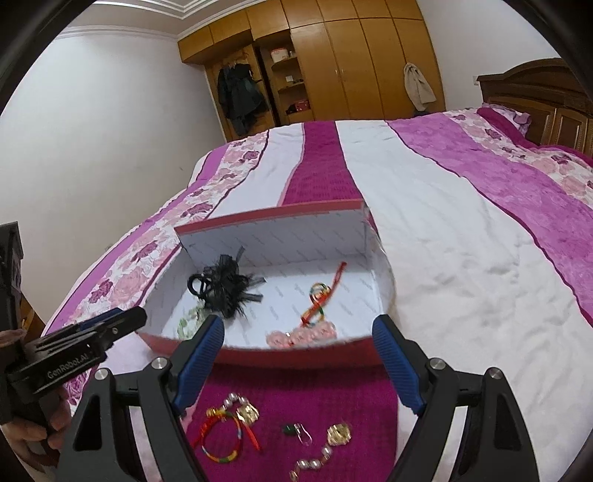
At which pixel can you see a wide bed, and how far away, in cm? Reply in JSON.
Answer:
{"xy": [445, 230], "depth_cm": 28.1}

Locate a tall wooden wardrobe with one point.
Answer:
(352, 62)

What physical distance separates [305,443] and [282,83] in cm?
323.8

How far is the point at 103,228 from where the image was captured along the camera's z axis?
124.4 centimetres

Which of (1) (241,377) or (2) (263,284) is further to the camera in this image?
(2) (263,284)

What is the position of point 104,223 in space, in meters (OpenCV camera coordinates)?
(-1.459, -0.257, 1.252)

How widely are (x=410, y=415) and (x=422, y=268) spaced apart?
16.9 centimetres

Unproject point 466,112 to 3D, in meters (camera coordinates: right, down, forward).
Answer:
(1.044, -0.890, 0.880)

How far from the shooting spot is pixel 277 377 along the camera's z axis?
18.1cm

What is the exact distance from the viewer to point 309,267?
300 millimetres

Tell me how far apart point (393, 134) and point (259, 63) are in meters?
2.50

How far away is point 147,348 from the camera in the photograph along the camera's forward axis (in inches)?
9.05

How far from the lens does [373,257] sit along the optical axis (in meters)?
0.26

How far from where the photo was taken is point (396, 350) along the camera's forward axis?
82 mm

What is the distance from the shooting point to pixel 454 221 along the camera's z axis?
29.2 centimetres

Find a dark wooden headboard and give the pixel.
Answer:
(537, 95)

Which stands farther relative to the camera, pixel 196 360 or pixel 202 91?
pixel 202 91

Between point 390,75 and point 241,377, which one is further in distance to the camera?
point 390,75

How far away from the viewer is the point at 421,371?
6.6 cm

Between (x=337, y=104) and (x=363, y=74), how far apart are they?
18.85 inches
